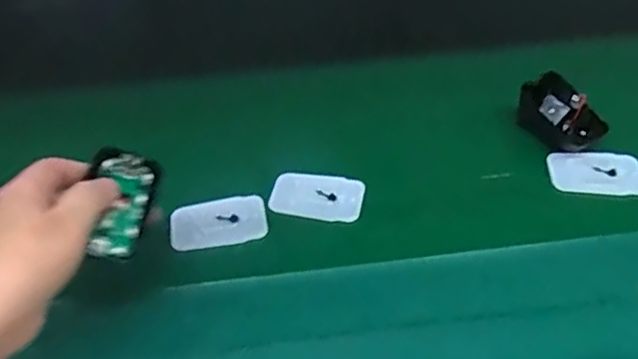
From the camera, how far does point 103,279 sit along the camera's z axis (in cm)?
39.6

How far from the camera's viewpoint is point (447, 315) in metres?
0.371

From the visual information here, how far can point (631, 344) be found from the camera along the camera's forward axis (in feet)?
1.147

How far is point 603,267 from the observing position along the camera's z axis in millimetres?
385

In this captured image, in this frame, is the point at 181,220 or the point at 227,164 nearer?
the point at 181,220

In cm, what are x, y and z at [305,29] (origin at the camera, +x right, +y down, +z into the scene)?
(-2.1, -23.7, 94.1)

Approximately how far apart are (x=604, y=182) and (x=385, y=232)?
0.578 feet

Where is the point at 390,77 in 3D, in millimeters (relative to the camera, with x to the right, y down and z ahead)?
(71, -101, 589)

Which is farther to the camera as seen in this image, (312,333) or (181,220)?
(181,220)

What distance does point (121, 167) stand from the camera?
0.365m

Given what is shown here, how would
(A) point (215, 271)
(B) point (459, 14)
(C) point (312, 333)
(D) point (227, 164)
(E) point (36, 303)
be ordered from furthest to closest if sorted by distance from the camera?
(B) point (459, 14)
(D) point (227, 164)
(A) point (215, 271)
(C) point (312, 333)
(E) point (36, 303)

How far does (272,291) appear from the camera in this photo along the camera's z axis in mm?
388

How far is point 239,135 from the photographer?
61.0 cm

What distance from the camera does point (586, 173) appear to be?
0.467 meters

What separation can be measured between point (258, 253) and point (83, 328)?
12.4 cm

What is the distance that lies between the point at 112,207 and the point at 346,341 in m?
0.162

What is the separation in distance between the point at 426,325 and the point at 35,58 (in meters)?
0.763

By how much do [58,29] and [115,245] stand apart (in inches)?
25.40

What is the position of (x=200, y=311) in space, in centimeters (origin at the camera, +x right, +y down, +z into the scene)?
(-7.6, 8.4, 38.0)

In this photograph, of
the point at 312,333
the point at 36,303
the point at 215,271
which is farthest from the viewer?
the point at 215,271

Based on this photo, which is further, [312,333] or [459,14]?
[459,14]

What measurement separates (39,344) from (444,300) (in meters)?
0.253

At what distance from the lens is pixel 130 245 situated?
351 mm
